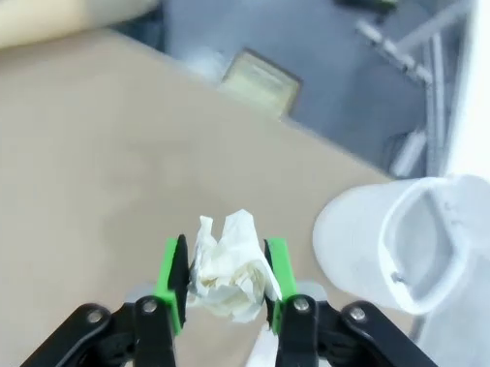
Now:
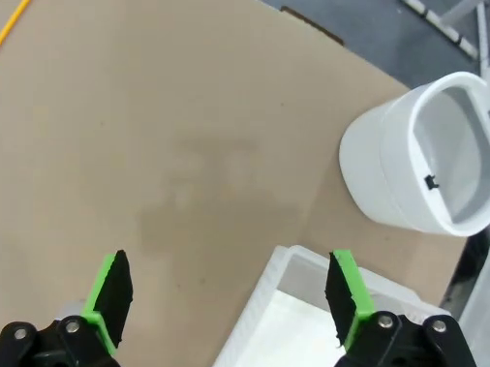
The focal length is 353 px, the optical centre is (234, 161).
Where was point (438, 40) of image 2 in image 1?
[394, 68]
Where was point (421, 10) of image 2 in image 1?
[378, 39]
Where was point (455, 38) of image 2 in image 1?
[411, 65]
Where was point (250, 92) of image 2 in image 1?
[235, 186]
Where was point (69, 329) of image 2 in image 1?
on the gripper
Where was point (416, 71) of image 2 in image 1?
[372, 100]
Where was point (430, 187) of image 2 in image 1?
[395, 280]
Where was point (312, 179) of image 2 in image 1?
[291, 259]
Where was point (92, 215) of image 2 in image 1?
hidden
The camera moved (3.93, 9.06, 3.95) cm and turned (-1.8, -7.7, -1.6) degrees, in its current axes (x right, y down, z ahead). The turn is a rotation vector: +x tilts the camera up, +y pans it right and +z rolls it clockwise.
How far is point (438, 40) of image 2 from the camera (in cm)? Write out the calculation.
In image 1: (394, 68)
Lens distortion: too large to triangulate
Depth ≈ 142.9 cm
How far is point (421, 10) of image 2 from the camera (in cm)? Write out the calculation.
In image 1: (378, 39)
Lens distortion: too large to triangulate
Depth ≈ 139.0 cm
